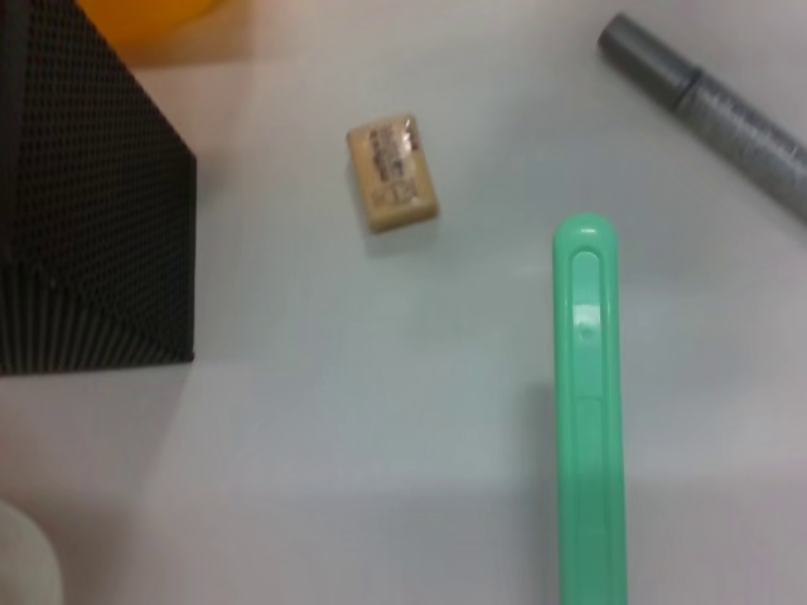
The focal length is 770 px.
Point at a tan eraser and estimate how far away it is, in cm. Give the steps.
Position in the image: (394, 174)
Opposite edges: (378, 121), (405, 225)
Size in the image = √((405 - 378)² + (225 - 121)²) = 107 px
True size ≈ 3.4 cm
Depth = focal length × true size / size in the image = 770 × 3.4 / 107 = 24.5 cm
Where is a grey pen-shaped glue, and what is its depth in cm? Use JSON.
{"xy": [719, 106], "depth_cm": 23.0}
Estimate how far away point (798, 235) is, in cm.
23.1
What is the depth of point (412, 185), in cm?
23.6
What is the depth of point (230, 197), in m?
0.255
